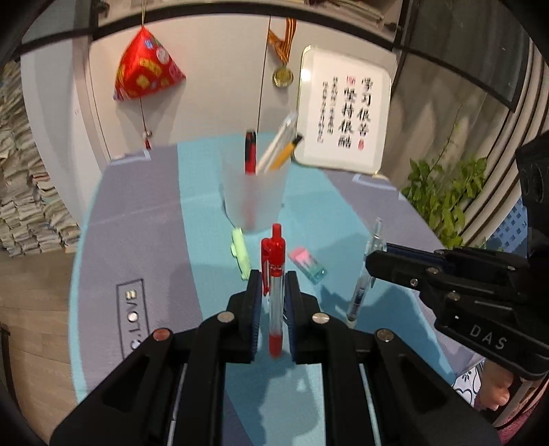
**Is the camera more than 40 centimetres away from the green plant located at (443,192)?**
Yes.

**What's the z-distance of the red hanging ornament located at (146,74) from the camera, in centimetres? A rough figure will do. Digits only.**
30

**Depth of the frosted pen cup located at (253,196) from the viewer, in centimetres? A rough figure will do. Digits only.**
22

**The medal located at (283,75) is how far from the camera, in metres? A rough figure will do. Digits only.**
0.52

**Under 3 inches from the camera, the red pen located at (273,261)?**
No.

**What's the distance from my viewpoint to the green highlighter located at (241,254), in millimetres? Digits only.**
235

